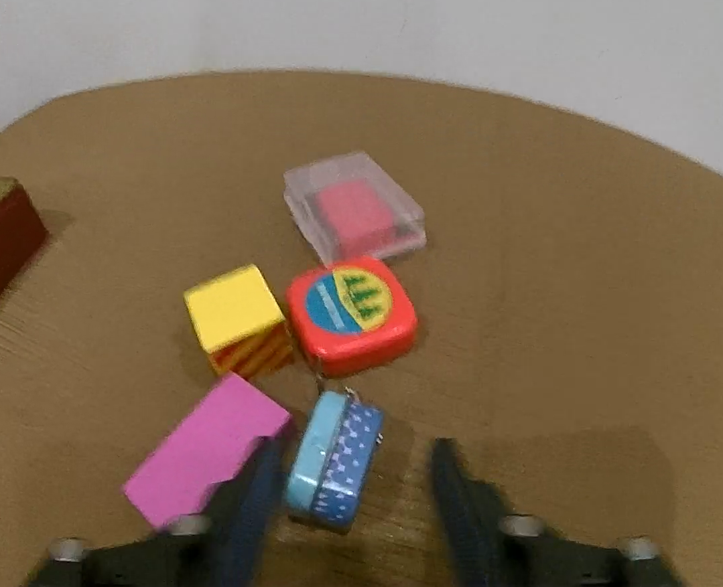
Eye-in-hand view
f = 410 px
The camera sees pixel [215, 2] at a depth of 37.1 centimeters.
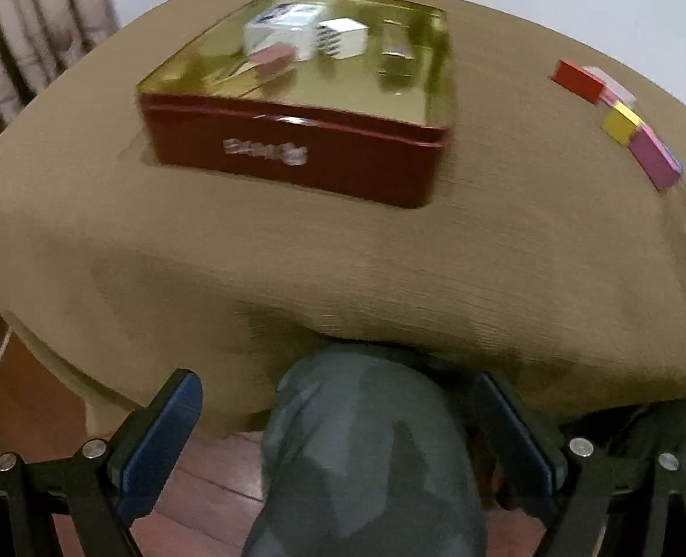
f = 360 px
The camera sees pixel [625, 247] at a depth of 19.3 centimeters.
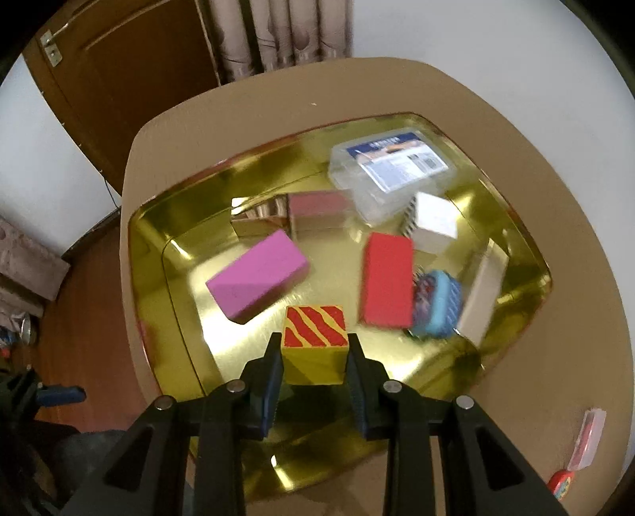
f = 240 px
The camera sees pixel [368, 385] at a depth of 8.5 centimeters.
